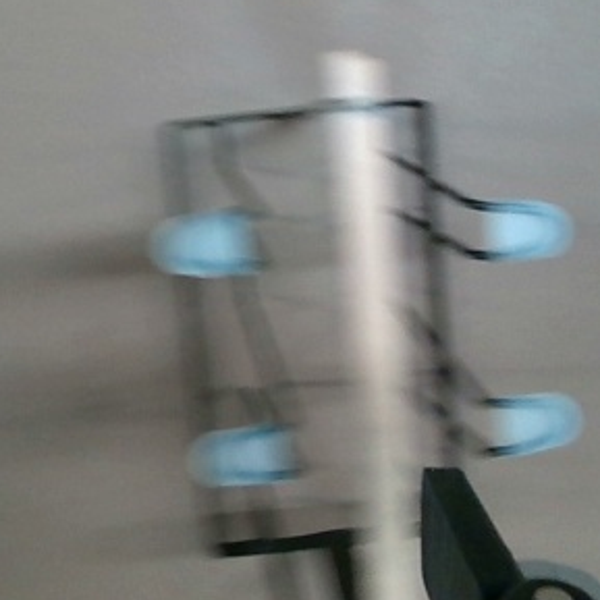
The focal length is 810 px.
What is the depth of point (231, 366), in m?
0.42
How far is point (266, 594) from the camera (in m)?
0.43
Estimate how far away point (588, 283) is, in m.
0.42
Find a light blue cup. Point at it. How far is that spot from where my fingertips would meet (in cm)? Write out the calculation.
Where the fingertips would meet: at (188, 485), depth ≈ 16.4 cm
Light blue cup: at (212, 243), depth ≈ 41.6 cm
Ahead = object depth - fingertip depth = 41.6 - 16.4 = 25.2 cm
Right of the fingertips ≈ -0.3 cm
Down from the fingertips ≈ -3.0 cm
Distance = sqrt(ahead^2 + right^2 + down^2) = sqrt(25.2^2 + (-0.3)^2 + (-3.0)^2) = 25.4 cm
